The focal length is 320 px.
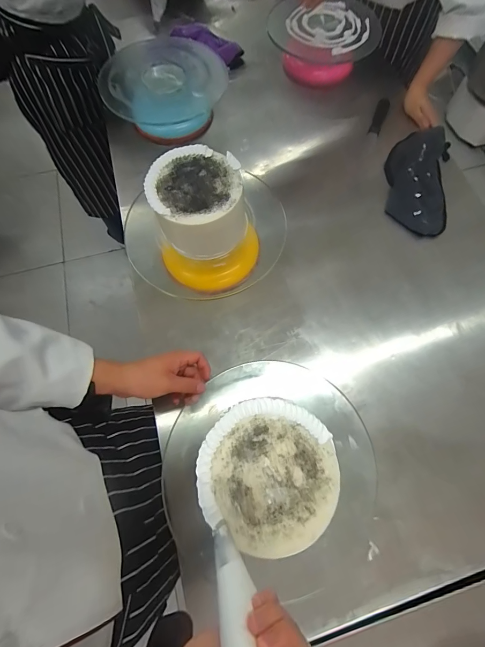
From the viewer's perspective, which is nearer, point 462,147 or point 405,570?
point 405,570

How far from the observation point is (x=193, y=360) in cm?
48.5

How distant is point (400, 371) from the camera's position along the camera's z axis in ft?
1.864

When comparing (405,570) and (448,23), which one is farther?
(448,23)

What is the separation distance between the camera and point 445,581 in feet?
1.569

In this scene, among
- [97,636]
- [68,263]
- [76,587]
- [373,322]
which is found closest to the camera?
[76,587]

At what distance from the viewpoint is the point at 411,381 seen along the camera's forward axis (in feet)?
1.833

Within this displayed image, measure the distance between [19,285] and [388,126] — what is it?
159.4cm

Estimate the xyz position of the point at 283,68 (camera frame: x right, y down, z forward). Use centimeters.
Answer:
(11.3, -69.9, 80.8)

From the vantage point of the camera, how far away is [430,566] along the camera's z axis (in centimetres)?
48.2

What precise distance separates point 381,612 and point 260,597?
323 millimetres

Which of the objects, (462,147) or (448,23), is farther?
(462,147)

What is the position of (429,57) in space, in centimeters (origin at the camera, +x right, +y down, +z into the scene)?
(45.3, -64.5, 69.5)

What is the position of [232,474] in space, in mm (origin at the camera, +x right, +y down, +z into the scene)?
(-9, 160, 355)

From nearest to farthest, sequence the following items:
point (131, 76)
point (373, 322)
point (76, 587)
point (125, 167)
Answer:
point (76, 587), point (373, 322), point (131, 76), point (125, 167)

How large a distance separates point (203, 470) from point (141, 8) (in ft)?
3.946

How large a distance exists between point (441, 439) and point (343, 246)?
0.403m

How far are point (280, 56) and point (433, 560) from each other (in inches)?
45.08

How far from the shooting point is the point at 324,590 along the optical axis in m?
0.475

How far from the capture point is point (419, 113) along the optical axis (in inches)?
28.90

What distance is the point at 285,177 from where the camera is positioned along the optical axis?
74.2 centimetres

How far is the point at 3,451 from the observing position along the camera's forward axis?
299 millimetres

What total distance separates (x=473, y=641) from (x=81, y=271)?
5.444ft
